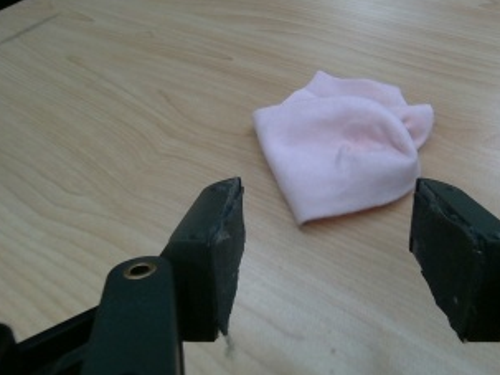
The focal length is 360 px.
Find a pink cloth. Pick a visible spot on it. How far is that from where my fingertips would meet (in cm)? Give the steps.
Where the fingertips would meet: pixel (328, 207), depth ≈ 11.2 cm
Pink cloth: pixel (342, 134), depth ≈ 20.2 cm
Ahead = object depth - fingertip depth = 20.2 - 11.2 = 9.0 cm
Right of the fingertips ≈ 1.5 cm
Down from the fingertips ≈ -3.6 cm
Distance = √(ahead² + right² + down²) = √(9.0² + 1.5² + (-3.6)²) = 9.8 cm
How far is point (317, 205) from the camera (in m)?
0.178
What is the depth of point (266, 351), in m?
0.149
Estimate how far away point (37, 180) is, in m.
0.224
